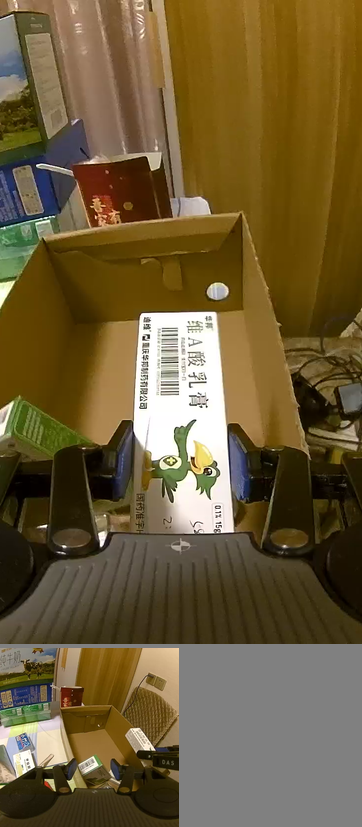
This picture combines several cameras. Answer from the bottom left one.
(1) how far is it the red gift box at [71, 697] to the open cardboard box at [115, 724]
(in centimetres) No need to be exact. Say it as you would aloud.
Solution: Twenty-two centimetres.
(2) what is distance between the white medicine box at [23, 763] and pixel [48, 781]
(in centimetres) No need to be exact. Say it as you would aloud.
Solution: Ten centimetres.
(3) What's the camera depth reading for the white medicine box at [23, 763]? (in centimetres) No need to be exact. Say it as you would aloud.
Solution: Twenty-seven centimetres.
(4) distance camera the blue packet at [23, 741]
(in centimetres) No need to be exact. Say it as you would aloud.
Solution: Thirty-two centimetres.
